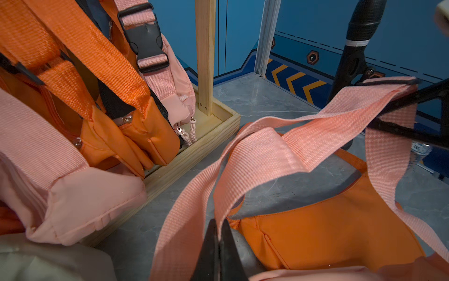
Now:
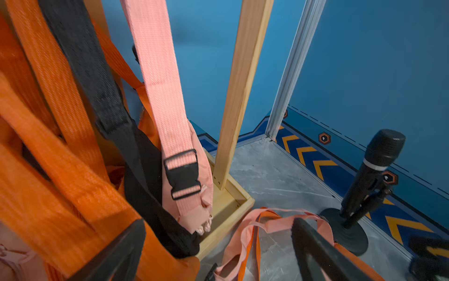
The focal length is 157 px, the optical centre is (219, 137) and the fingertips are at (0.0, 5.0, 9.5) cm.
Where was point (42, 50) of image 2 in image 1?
out of view
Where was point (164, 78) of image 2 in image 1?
out of view
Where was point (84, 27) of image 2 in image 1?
out of view
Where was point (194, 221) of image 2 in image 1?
[172, 112]
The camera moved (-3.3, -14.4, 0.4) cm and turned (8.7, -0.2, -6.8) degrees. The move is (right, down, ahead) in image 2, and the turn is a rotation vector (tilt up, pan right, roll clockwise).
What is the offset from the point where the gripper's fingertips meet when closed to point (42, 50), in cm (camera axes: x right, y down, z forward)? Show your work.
Same point in image 1: out of view, so can't triangulate
Depth by eye ≈ 12.2 cm
Right of the camera ≈ -13.8 cm
Down from the camera ≈ -6.4 cm
From the fingertips = (right, down, depth) − fingertips = (-13.8, -6.4, 12.2) − (0.0, 5.0, 9.5) = (-13.8, -11.4, 2.7) cm
Between the fingers? no
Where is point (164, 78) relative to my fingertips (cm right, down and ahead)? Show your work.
Same point in image 1: out of view, so can't triangulate
Depth by eye ≈ 16.6 cm
Right of the camera ≈ -5.9 cm
Down from the camera ≈ -5.8 cm
From the fingertips = (right, down, depth) − fingertips = (-5.9, -5.8, 16.6) − (0.0, 5.0, 9.5) = (-5.9, -10.8, 7.1) cm
Between the fingers? no
